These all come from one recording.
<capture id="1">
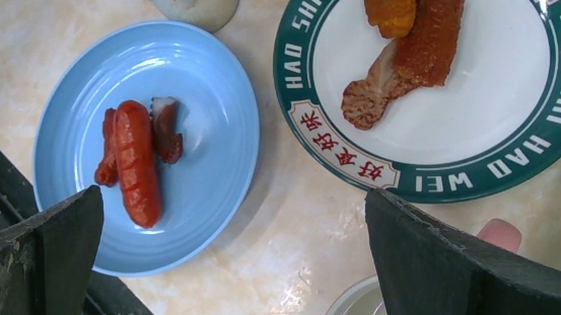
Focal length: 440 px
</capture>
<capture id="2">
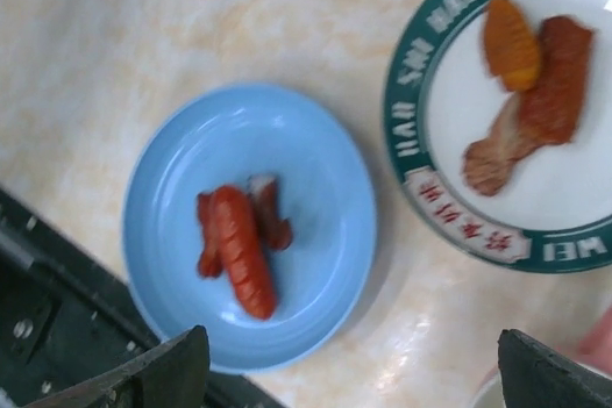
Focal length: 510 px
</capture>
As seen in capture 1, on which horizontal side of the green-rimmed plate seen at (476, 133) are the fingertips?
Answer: left
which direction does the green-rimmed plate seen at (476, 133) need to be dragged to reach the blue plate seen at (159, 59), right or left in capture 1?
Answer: left
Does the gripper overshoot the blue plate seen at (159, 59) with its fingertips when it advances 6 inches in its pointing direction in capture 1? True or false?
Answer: false
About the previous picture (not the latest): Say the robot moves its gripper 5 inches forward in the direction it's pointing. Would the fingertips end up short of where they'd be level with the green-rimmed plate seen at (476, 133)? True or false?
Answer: false
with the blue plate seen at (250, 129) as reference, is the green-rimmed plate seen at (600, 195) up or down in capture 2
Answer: down
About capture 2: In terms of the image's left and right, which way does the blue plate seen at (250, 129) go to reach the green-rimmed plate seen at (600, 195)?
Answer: right
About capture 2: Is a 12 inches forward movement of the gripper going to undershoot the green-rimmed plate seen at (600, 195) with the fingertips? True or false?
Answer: false
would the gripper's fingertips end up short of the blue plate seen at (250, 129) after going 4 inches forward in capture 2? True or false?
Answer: true
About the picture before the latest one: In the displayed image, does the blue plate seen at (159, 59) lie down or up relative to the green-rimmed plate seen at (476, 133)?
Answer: up
